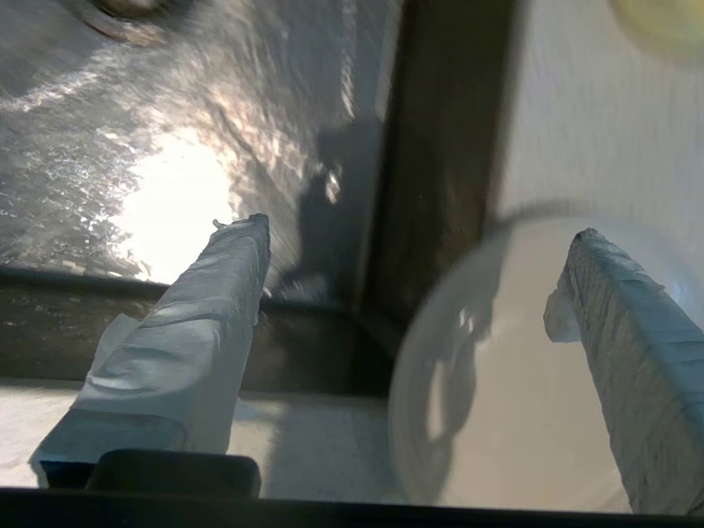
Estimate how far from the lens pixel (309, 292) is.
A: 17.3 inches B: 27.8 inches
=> A: 17.3 inches
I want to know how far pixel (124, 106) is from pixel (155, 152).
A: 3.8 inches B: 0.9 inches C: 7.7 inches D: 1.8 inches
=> D: 1.8 inches
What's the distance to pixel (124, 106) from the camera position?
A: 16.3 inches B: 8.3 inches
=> A: 16.3 inches
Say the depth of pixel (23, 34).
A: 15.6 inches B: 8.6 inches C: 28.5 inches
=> A: 15.6 inches
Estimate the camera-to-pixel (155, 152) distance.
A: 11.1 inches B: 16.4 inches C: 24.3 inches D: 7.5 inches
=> B: 16.4 inches
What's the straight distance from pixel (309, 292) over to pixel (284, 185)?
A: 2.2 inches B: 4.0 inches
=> B: 4.0 inches
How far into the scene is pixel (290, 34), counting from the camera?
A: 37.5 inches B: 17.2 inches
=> B: 17.2 inches
